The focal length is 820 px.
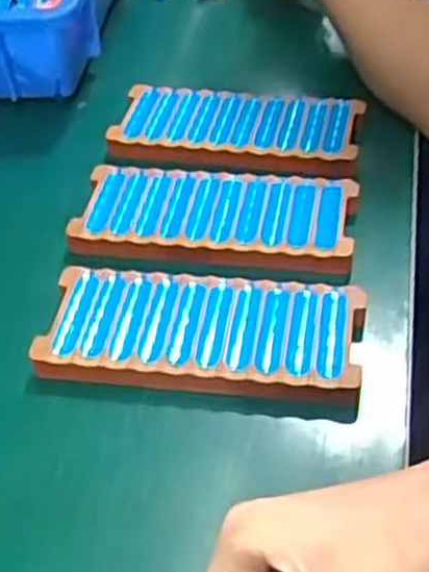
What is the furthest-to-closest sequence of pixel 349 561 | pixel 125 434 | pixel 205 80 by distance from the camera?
pixel 205 80 > pixel 125 434 > pixel 349 561

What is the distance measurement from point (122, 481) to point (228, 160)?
260mm

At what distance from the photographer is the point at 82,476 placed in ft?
1.32

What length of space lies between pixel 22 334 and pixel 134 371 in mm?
92

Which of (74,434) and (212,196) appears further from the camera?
(212,196)

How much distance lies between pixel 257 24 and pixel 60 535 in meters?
0.52

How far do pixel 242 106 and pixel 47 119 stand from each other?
152mm

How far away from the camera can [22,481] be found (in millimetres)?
403

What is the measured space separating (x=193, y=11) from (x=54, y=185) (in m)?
0.29

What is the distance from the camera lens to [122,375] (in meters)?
0.43

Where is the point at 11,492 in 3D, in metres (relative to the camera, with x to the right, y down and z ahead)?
(-0.101, 0.103, 0.400)

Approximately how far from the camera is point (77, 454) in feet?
1.34

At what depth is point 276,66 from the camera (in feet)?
2.35

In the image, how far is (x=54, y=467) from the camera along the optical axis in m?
0.41

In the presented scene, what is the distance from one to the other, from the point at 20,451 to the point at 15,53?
1.108ft

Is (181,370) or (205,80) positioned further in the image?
(205,80)

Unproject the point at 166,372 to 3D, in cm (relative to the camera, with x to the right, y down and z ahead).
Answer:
(-2.5, 4.6, 42.6)

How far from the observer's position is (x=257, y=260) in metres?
0.50

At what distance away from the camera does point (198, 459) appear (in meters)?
0.41

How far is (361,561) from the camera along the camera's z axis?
0.22m

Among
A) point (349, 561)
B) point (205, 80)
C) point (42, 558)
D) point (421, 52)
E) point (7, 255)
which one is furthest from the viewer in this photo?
point (205, 80)

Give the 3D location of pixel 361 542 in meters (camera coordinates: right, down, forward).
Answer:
(0.040, 0.070, 0.222)

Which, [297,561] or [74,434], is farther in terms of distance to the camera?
[74,434]
